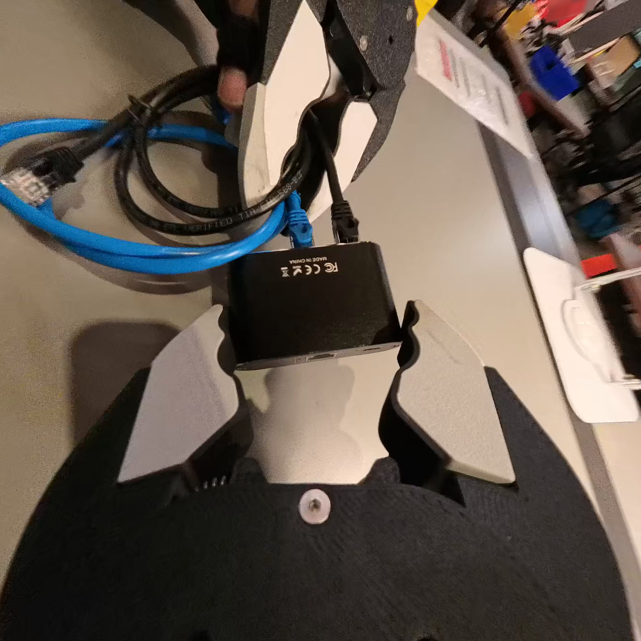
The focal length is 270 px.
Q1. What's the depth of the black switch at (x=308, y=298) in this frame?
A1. 119 mm.

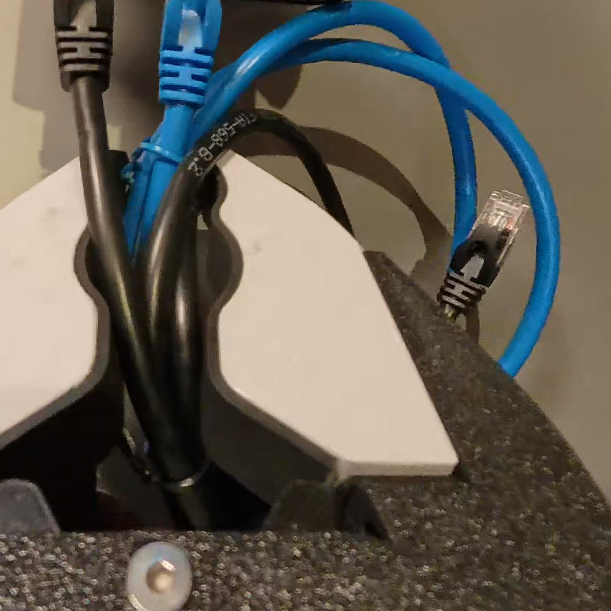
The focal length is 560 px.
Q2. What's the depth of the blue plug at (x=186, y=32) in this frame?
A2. 104 mm.

